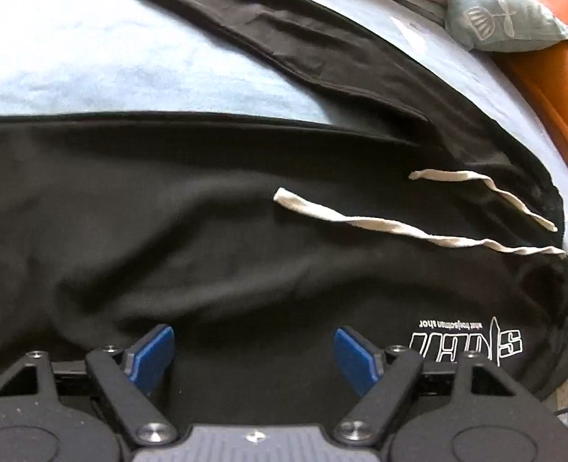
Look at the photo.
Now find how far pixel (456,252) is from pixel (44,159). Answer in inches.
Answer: 12.3
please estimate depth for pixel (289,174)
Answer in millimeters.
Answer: 233
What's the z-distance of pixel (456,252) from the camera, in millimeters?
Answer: 261
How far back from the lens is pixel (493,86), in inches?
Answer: 25.8
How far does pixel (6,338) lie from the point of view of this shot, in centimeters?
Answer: 11.8
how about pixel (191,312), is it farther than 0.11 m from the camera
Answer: Yes
